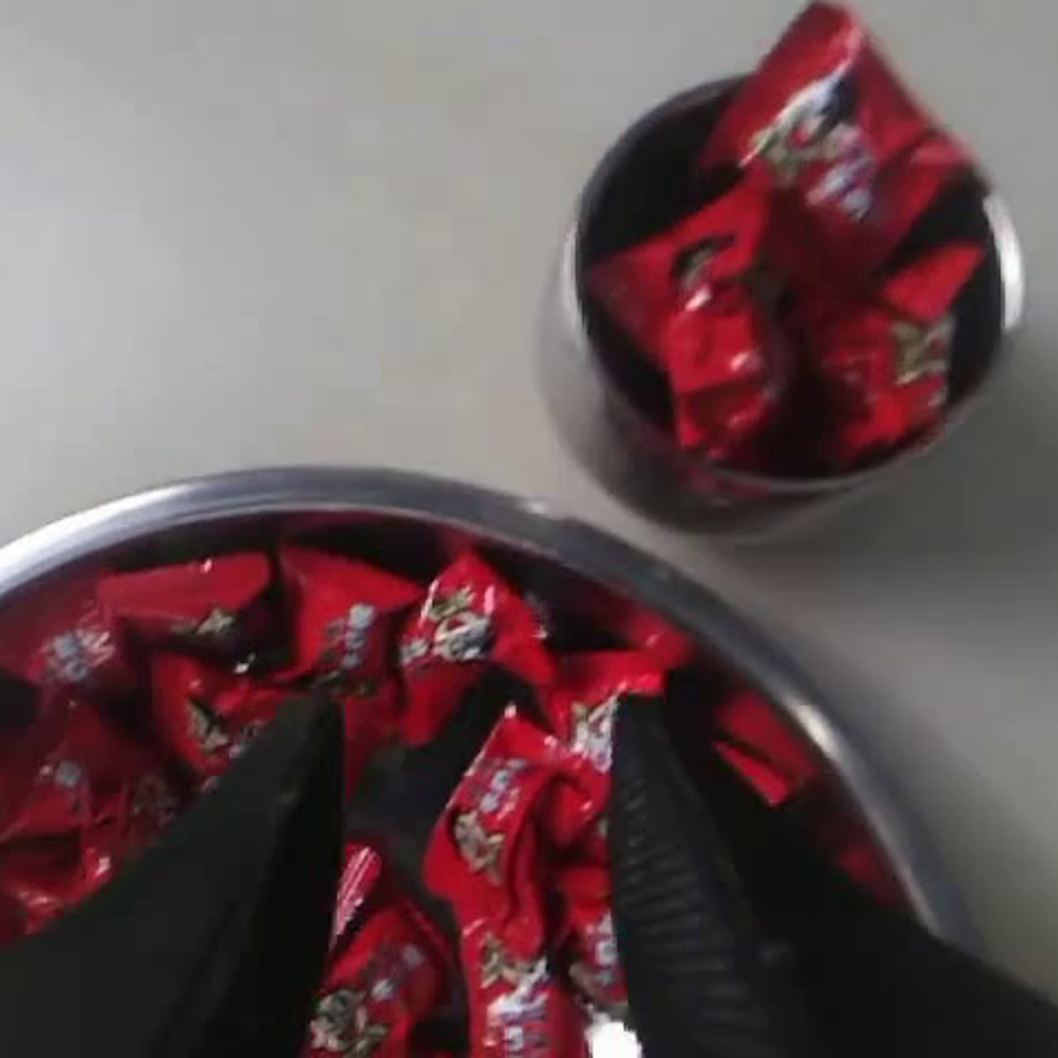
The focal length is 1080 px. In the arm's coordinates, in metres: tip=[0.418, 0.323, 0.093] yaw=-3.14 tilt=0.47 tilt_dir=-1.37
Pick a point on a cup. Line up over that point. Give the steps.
Cup: at (664, 472)
Spot straight below the gripper: (515, 693)
Error right in the picture ≈ 0.025 m
Error up in the picture ≈ 0.038 m
Picture right, in the arm's axes = (cos(yaw), sin(yaw)) = (cos(-3.14), sin(-3.14)) = (-1.000, -0.002)
Picture up, in the arm's axes = (-sin(yaw), cos(yaw)) = (0.002, -1.000)
Move = error right * picture right + error up * picture up = 0.025 * (-1.000, -0.002) + 0.038 * (0.002, -1.000) = (-0.025, -0.038) m
Goal = tip + move = (0.418, 0.323) + (-0.025, -0.038) = (0.393, 0.285) m
Length of the move = sqrt((-0.025)^2 + (-0.038)^2) = 0.045 m
Lined up before moving (within 0.02 m)? 0.045 >= 0.02, so no
